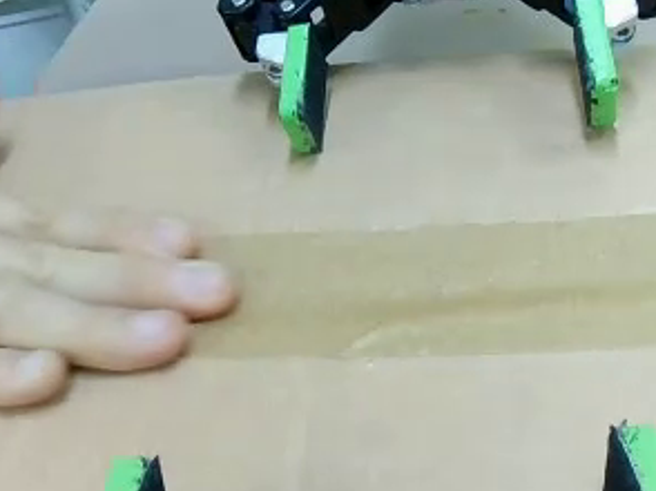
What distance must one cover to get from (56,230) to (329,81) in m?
0.112

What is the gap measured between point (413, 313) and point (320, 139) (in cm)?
8.6

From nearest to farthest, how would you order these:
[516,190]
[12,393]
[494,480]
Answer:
[494,480]
[12,393]
[516,190]

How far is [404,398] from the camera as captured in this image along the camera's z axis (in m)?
0.166

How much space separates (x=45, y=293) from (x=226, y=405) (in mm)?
62

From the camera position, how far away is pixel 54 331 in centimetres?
19.3

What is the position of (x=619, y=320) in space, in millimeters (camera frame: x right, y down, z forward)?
(64, 17, 171)

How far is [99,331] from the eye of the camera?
0.632 feet

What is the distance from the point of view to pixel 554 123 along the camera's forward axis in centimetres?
24.3

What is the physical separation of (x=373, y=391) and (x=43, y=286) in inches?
3.70

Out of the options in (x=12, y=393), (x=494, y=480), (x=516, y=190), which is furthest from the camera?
(x=516, y=190)

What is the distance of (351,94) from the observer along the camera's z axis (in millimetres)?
274

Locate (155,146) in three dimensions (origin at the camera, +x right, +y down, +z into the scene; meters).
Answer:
(-0.059, -0.034, 0.270)

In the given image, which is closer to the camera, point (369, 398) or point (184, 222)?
point (369, 398)

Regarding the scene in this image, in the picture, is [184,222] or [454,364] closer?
[454,364]

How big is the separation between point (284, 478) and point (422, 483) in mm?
27

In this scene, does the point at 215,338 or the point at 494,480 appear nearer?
the point at 494,480

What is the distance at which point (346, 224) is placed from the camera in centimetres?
22.5

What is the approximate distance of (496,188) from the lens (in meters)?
0.226

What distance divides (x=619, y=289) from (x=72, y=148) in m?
0.192

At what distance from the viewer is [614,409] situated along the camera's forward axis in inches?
6.06

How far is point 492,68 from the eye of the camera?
10.77 inches

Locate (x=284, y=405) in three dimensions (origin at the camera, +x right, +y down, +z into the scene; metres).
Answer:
(-0.009, 0.034, 0.169)
